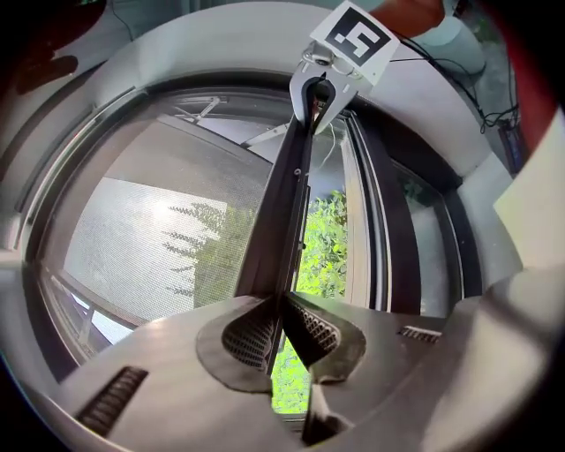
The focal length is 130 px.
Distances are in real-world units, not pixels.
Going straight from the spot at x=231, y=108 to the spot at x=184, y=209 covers 37 centimeters.
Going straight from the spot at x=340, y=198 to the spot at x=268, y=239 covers 51 centimeters.
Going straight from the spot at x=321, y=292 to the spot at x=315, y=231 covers 29 centimeters.
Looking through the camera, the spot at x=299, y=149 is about 16 centimeters away.
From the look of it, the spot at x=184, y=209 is 35 centimeters from the camera.
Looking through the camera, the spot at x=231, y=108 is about 35 centimeters away.
